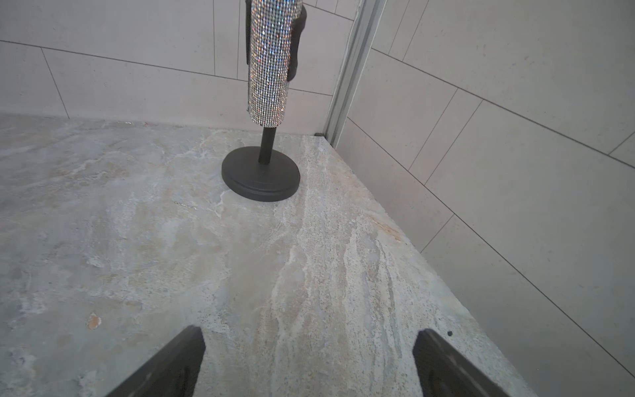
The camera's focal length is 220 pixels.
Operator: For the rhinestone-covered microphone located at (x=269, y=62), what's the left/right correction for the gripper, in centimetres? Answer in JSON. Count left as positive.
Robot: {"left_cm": 4.0}
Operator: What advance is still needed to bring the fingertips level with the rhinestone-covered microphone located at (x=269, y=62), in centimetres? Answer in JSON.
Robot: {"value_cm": 18.3}
